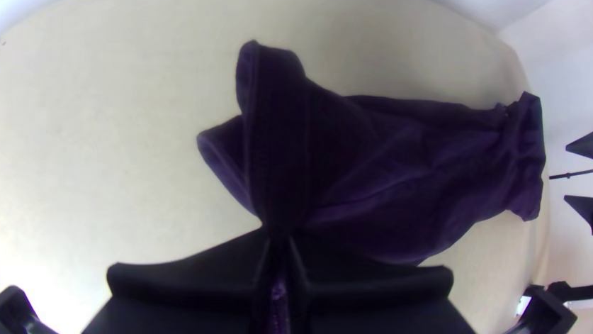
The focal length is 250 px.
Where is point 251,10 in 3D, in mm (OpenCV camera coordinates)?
(-43, -159, 208)

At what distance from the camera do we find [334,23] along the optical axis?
0.236m

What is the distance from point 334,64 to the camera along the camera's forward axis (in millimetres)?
227

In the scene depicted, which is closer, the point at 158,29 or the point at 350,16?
the point at 158,29

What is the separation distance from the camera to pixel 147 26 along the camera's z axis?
0.574 ft

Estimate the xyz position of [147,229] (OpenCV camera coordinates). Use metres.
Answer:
(-0.115, 0.049, 0.159)

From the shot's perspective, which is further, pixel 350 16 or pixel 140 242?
pixel 350 16

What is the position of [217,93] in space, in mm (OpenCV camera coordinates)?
(-65, -61, 189)

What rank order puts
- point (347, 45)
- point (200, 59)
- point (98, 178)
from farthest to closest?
point (347, 45) → point (200, 59) → point (98, 178)

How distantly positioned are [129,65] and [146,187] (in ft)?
0.369

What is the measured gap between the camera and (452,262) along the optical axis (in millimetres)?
247

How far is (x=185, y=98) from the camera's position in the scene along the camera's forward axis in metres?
0.180

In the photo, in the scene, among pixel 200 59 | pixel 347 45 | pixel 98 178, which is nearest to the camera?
pixel 98 178

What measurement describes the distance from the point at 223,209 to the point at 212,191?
16 mm

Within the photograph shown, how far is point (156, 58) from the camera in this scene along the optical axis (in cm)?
17.6

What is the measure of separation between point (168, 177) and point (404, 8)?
37.5cm

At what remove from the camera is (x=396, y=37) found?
0.263 metres

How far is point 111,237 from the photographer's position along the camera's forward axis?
5.83 inches

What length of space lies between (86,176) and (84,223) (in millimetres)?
40

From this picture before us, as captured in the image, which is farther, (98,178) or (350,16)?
(350,16)

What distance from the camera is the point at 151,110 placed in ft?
0.560

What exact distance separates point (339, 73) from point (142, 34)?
0.198 m

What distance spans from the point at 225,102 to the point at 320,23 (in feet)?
0.453
